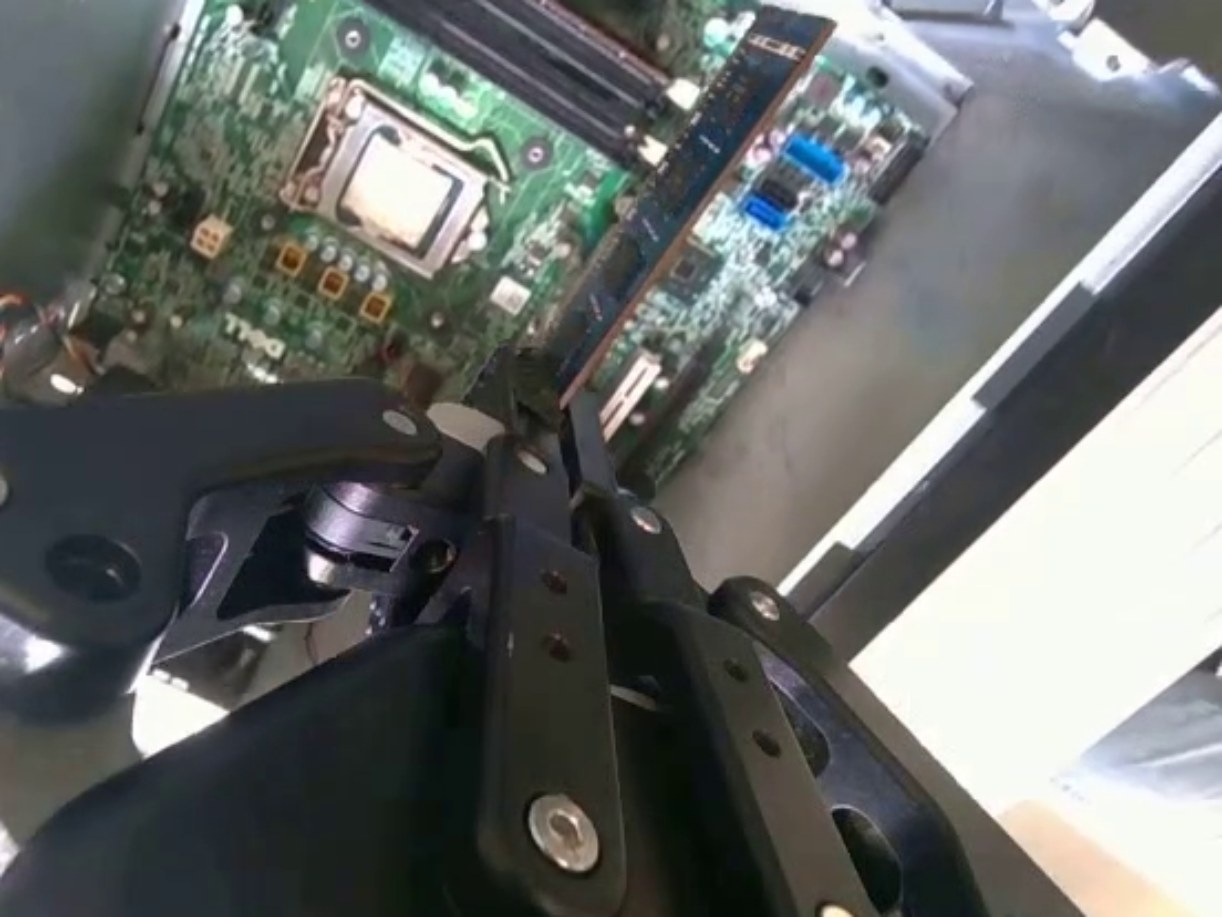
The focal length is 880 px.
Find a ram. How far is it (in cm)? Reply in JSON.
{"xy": [705, 160], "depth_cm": 14.4}
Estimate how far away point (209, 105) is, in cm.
31.9
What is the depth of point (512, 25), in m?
0.295
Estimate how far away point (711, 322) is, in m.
0.348
